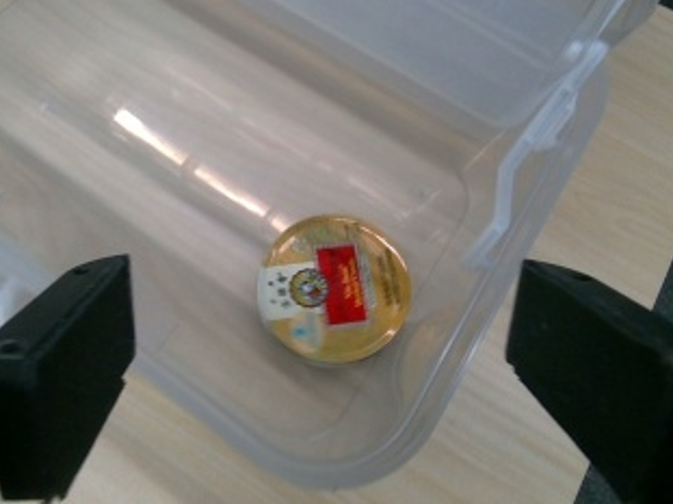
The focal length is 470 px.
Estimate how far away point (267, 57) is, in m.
0.29
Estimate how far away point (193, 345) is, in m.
0.23
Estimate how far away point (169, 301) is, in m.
0.24
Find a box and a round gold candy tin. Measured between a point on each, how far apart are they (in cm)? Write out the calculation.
Box: at (152, 120), depth ≈ 27.5 cm
Round gold candy tin: at (334, 275), depth ≈ 22.1 cm
Offset across the image ≈ 13.2 cm
Depth offset = 27.5 - 22.1 = 5.4 cm
Distance = sqrt(offset across the image^2 + depth offset^2) = sqrt(13.2^2 + 5.4^2) = 14.3 cm
